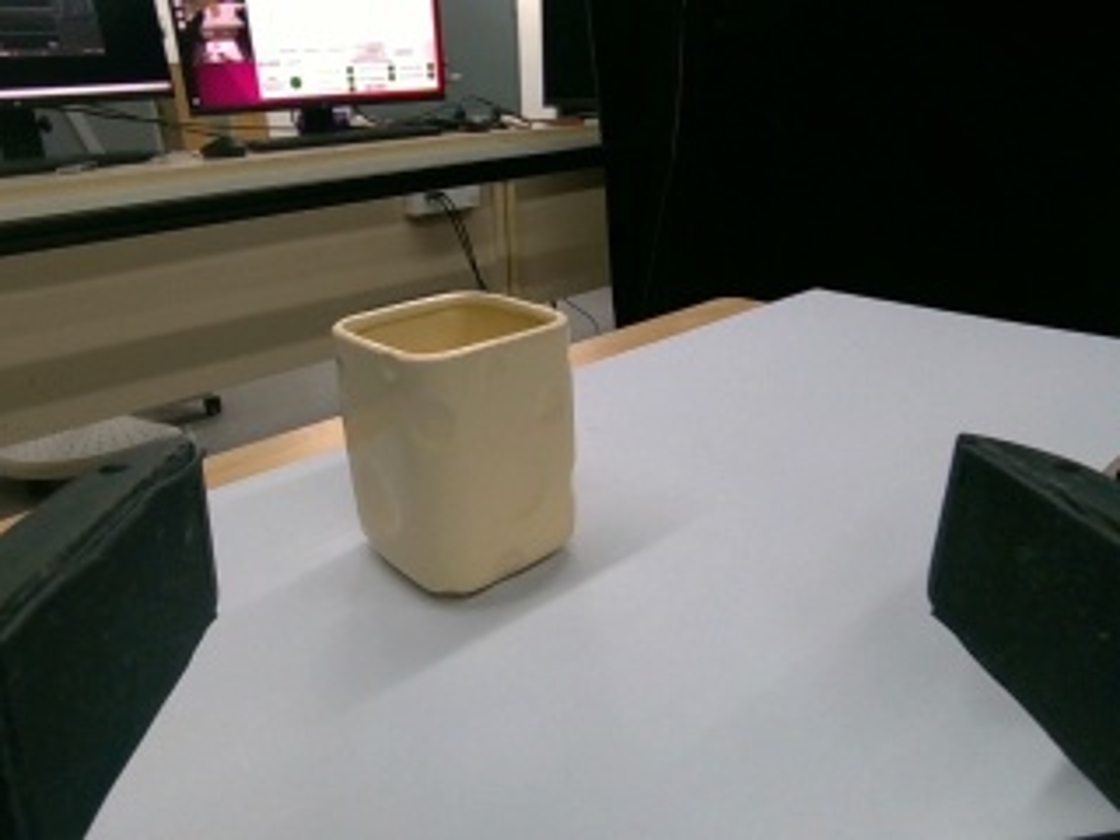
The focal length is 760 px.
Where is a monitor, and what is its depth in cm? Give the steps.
Position in the image: (309, 57)
Opposite edges: (183, 66), (442, 66)
Span in pixels = 442 − 183 = 259 px
Actual span ≈ 60.2 cm
Depth = focal length × actual span / span in pixels = 760 × 60.2 / 259 = 176.6 cm
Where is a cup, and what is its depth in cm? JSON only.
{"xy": [453, 358], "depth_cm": 27.1}
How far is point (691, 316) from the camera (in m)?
0.758
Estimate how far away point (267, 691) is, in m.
0.274
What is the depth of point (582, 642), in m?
0.287
